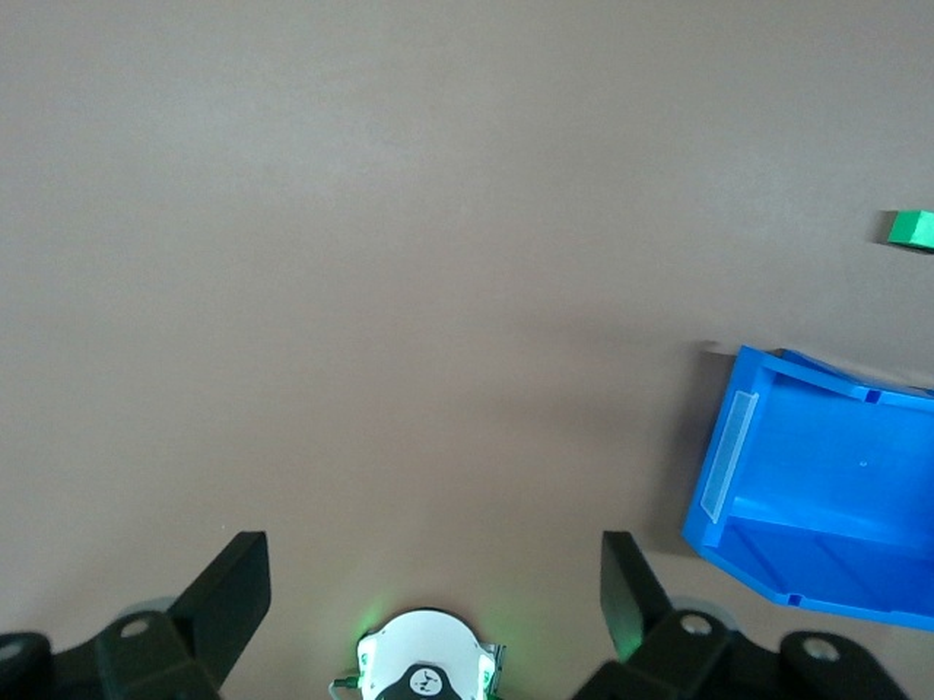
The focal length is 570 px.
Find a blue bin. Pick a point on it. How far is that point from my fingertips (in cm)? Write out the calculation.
Where the fingertips would meet: pixel (435, 570), depth ≈ 16.4 cm
Blue bin: pixel (812, 506), depth ≈ 71.9 cm
Forward = object depth - fingertip depth = 71.9 - 16.4 = 55.5 cm
Right of the fingertips ≈ 44.8 cm
Down from the fingertips ≈ 13.1 cm
Total distance = √(forward² + right² + down²) = √(55.5² + 44.8² + 13.1²) = 72.5 cm
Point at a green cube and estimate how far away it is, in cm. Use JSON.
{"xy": [912, 229], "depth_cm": 60.7}
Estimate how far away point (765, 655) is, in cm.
10.4
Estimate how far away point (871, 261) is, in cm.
63.8
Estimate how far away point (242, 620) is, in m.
0.136
